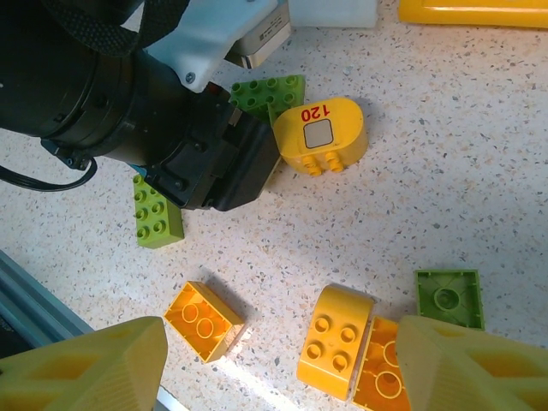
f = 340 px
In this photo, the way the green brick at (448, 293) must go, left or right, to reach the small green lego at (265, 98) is left.
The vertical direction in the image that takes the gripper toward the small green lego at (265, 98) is up.
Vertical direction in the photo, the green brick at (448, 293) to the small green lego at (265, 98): up.
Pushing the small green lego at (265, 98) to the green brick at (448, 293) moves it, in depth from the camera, closer
